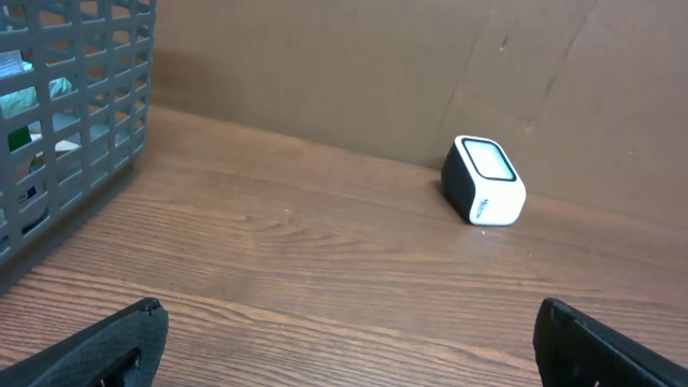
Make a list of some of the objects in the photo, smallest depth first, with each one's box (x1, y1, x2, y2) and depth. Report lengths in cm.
gray plastic basket: [0, 0, 156, 274]; 26.0 cm
black and white cube: [441, 135, 526, 226]; 47.8 cm

